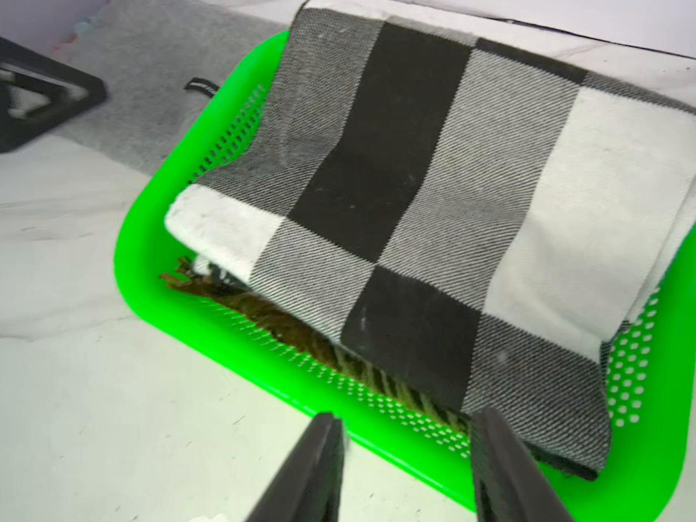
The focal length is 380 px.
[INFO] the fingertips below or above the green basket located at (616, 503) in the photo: Above.
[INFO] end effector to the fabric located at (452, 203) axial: 7.2 inches.
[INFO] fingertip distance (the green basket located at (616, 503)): 6.3 inches.
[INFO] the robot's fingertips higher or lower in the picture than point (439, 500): Higher.
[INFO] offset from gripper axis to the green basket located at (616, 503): Right by 4.1 inches and down by 4.4 inches.
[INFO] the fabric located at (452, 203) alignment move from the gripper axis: Right by 1.3 inches and down by 0.9 inches.
